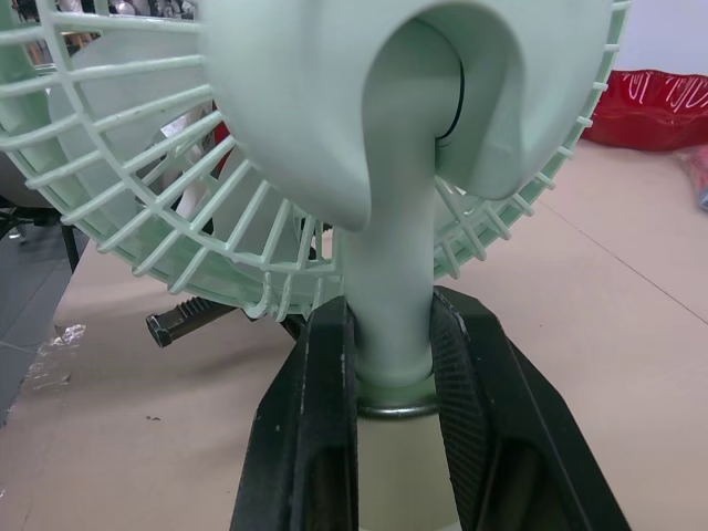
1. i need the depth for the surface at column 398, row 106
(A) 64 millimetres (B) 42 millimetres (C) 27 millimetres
A
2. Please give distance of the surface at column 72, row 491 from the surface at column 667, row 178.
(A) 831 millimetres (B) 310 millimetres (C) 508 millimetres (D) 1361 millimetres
C
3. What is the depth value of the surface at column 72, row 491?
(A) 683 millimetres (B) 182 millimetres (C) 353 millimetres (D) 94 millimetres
B
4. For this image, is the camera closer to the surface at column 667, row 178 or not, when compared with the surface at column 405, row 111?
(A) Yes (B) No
B
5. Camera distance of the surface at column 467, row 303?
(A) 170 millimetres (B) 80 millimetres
B
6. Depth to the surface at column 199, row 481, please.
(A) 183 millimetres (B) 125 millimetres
A
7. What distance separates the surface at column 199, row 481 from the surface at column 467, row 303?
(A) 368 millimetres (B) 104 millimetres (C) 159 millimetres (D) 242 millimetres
C
